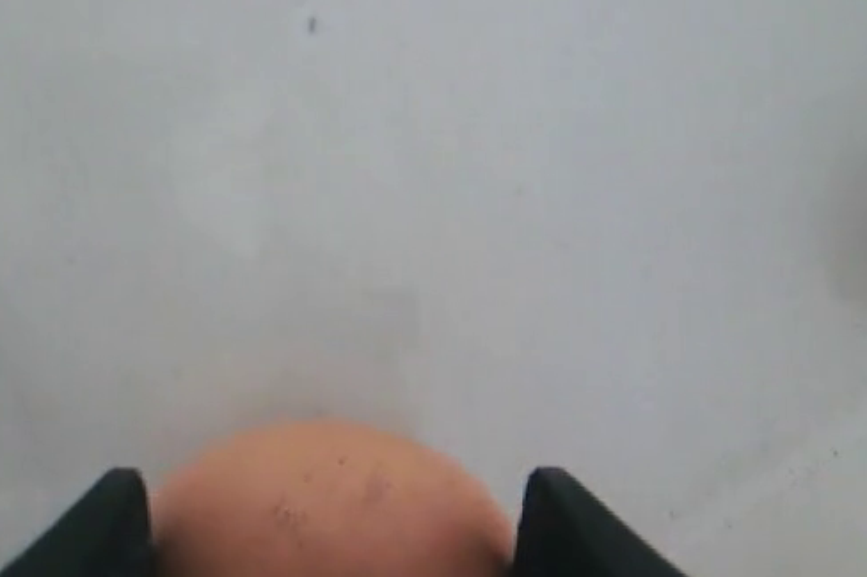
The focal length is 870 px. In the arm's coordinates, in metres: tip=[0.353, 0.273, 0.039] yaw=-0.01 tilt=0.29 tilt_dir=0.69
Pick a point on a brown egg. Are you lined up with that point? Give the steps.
Brown egg: at (331, 572)
Spot straight below the gripper: (338, 531)
Offset right in the picture ≈ -0.003 m
Offset up in the picture ≈ -0.001 m
Picture right, in the arm's axes = (cos(yaw), sin(yaw)) = (cos(-0.01), sin(-0.01)) = (1.000, -0.010)
Picture up, in the arm's axes = (-sin(yaw), cos(yaw)) = (0.010, 1.000)
Move = offset right · picture right + offset up · picture up = -0.003 · (1.000, -0.010) + (-0.001) · (0.010, 1.000) = (-0.003, -0.001) m
New position = tip + move = (0.353, 0.273) + (-0.003, -0.001) = (0.350, 0.272) m
Distance to move = √((-0.003)² + (-0.001)²) = 0.003 m
Lined up (within 0.02 m)? 0.003 < 0.02, so yes
